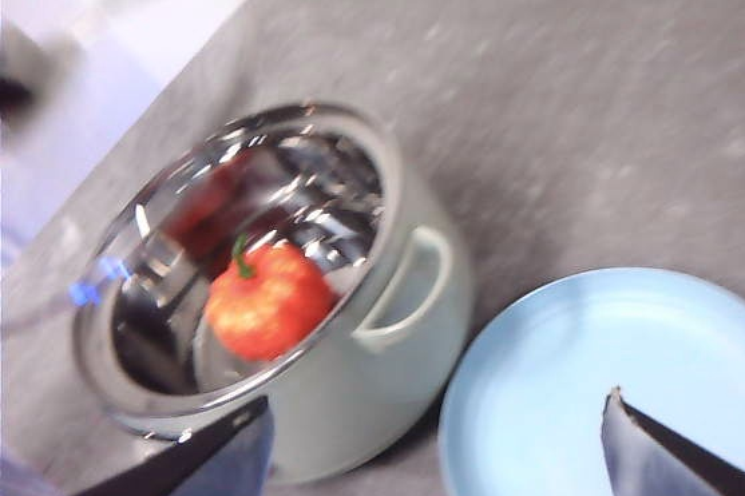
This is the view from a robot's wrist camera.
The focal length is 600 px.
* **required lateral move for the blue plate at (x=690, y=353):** right
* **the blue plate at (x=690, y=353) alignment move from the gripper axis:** 14.8 cm right and 8.8 cm down
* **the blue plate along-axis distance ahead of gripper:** 20.2 cm
